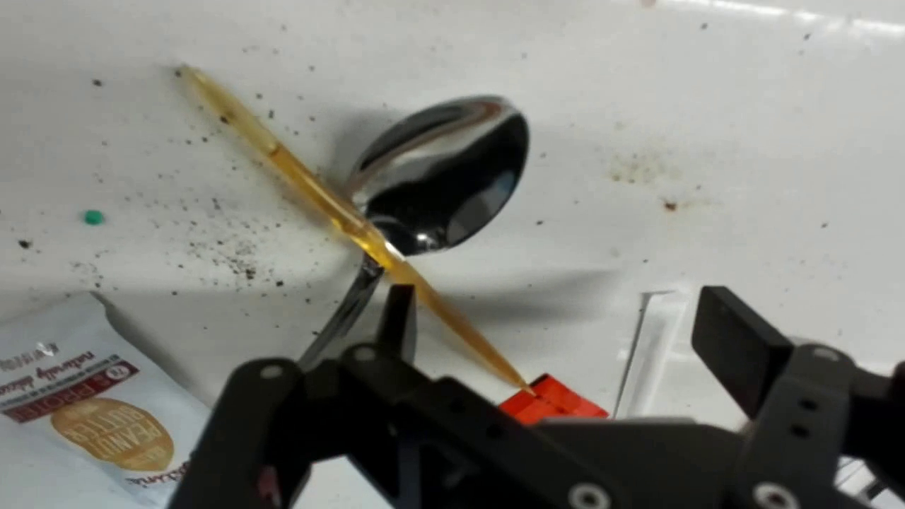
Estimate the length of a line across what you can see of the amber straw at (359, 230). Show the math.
True size ~ 16.4 cm
Endpoints: (182, 68), (529, 386)
Size in the image = sqrt((529 - 182)**2 + (386 - 68)**2) = 471 px
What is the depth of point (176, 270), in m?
0.17
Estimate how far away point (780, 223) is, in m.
0.18
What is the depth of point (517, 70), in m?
0.14
